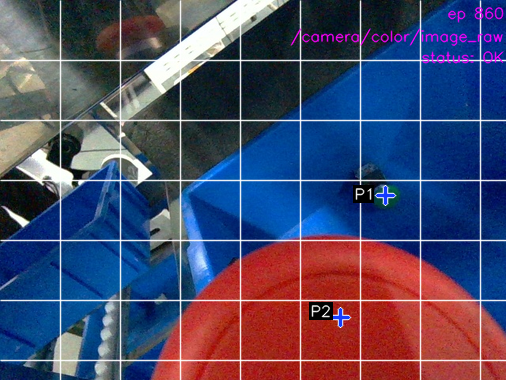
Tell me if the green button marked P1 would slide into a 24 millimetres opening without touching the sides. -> no
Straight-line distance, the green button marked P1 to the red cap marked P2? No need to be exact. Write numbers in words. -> three hundred eighty-three millimetres
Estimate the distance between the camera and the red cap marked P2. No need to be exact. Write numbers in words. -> seventy-nine millimetres
